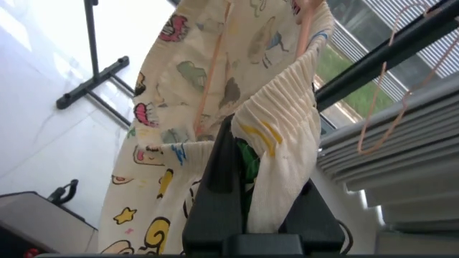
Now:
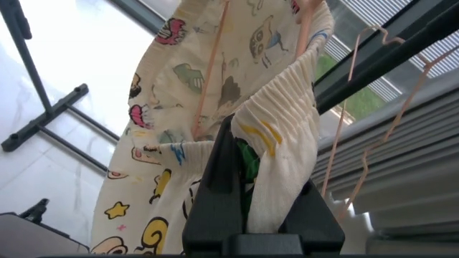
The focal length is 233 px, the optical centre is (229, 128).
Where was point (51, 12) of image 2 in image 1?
out of view
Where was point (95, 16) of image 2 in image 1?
out of view
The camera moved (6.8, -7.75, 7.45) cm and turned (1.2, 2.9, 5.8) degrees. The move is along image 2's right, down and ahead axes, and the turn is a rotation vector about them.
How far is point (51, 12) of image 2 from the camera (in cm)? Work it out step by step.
Same point in image 1: out of view, so can't triangulate
Estimated depth: about 103.9 cm
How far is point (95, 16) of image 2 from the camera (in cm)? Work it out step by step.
Same point in image 1: out of view, so can't triangulate
Estimated depth: about 111.0 cm
